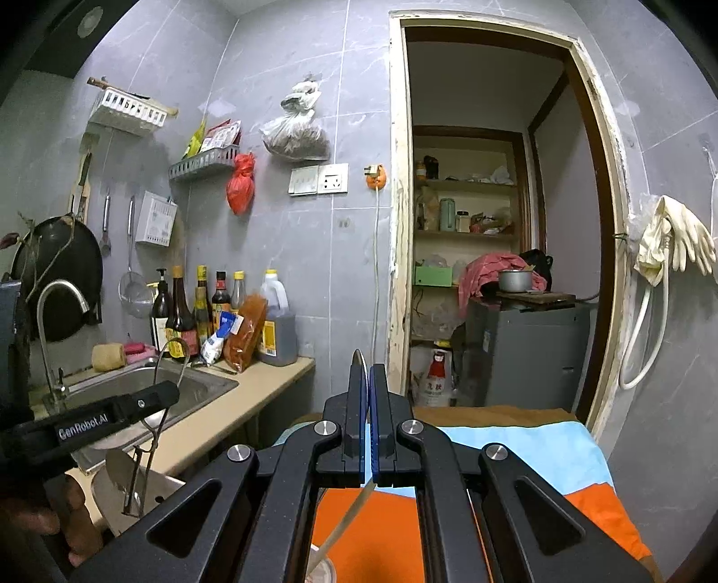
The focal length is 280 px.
Tell me the distance from the camera to the spot at pixel (324,389). Report lengths in inches. Number only.
30.7
Give the depth of the spot at pixel (190,470) relative to the camera. Report lengths in inches. Number only.
11.9
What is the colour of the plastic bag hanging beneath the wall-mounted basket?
The hanging plastic bag is red.
Which is more close to camera, the spot at pixel (343,491) or the spot at pixel (413,365)?
spot at pixel (343,491)
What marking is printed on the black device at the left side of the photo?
The device is marked with the text "GenRobot.AI".
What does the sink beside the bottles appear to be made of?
Stainless steel or a similar metal.
Between the doorway @ (493,224) and the spot at pixel (547,311), which is nearer the lens?
spot at pixel (547,311)
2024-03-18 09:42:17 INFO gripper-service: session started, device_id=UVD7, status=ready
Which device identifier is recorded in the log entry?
The identifier is UVD7.
